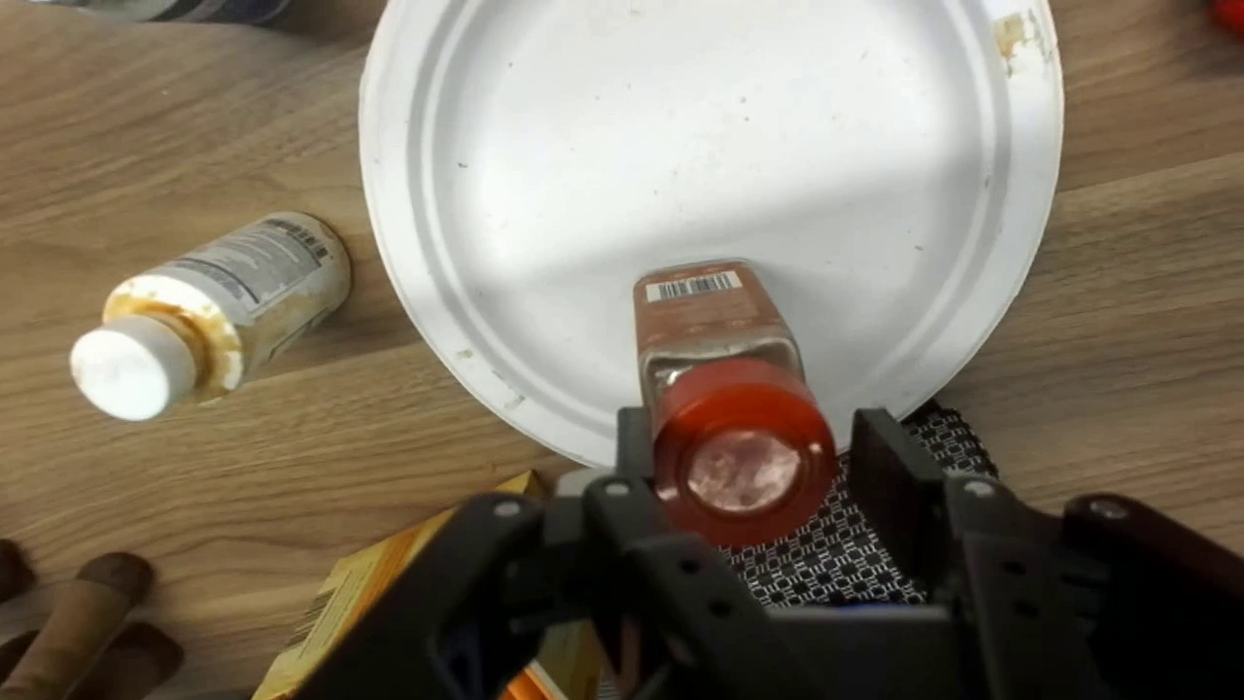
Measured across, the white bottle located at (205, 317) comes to four centimetres.
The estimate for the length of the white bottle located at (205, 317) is ten centimetres.
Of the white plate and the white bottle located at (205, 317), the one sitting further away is the white plate.
